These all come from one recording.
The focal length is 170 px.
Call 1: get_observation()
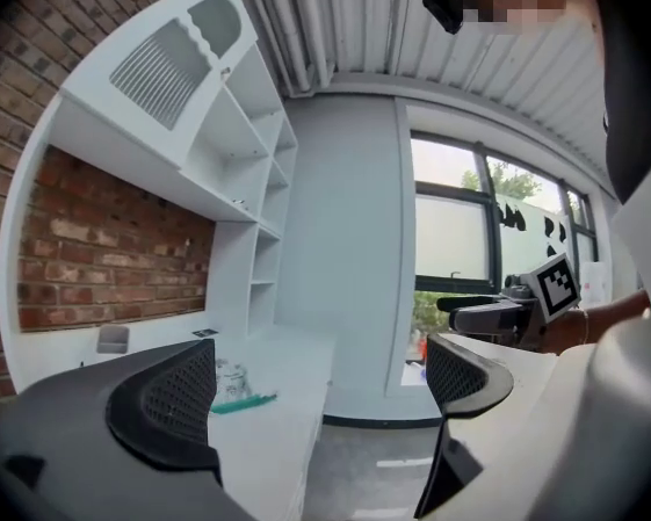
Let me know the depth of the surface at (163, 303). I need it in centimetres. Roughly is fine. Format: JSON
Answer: {"value_cm": 55}
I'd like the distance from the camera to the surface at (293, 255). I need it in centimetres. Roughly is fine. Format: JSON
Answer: {"value_cm": 112}
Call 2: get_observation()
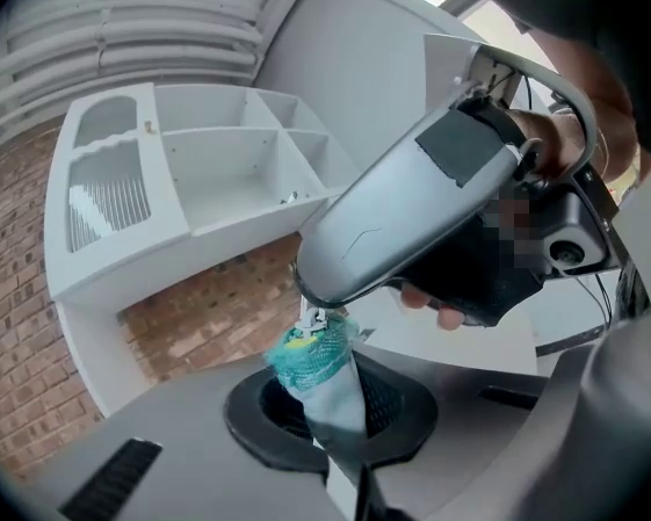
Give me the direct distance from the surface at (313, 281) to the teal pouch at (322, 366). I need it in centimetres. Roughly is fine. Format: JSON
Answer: {"value_cm": 3}
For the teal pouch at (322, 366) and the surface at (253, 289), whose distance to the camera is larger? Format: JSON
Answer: {"value": "surface at (253, 289)"}
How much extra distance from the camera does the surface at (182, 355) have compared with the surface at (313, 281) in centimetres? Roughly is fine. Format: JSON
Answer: {"value_cm": 35}
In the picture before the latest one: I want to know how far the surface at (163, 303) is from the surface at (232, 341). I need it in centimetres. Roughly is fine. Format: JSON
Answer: {"value_cm": 33}
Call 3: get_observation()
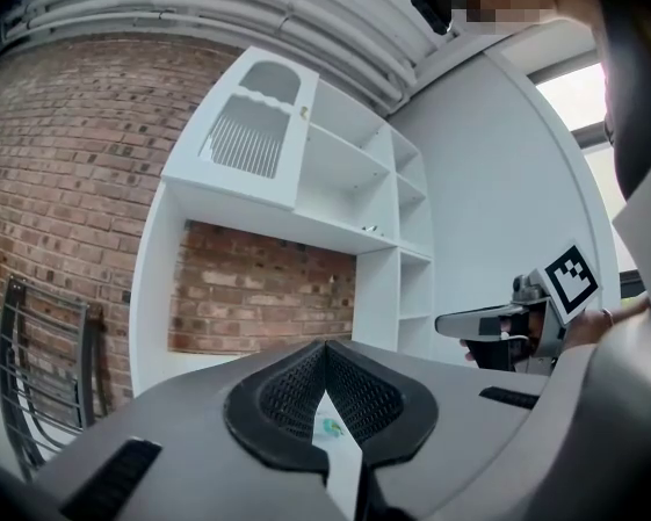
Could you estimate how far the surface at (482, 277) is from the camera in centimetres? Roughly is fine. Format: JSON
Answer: {"value_cm": 66}
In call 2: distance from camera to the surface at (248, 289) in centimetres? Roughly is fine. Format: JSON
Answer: {"value_cm": 61}
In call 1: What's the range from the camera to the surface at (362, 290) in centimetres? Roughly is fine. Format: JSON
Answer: {"value_cm": 107}
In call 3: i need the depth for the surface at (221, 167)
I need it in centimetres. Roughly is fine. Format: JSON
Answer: {"value_cm": 31}
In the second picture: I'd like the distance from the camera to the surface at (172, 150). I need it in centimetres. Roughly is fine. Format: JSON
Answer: {"value_cm": 35}
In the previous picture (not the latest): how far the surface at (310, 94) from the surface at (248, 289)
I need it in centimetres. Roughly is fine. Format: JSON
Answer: {"value_cm": 117}
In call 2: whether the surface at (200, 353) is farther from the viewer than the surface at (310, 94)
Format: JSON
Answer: {"value": false}
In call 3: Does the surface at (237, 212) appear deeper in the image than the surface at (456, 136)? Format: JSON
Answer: {"value": false}
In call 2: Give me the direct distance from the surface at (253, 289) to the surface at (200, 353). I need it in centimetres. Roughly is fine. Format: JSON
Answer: {"value_cm": 29}
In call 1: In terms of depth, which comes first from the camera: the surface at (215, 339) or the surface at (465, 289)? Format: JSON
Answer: {"value": "surface at (215, 339)"}
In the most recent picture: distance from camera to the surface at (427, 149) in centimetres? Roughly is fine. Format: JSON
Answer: {"value_cm": 98}
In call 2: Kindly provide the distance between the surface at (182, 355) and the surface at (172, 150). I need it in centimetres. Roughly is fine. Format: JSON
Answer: {"value_cm": 61}
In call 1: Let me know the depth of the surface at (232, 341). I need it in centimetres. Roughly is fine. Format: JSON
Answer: {"value_cm": 63}
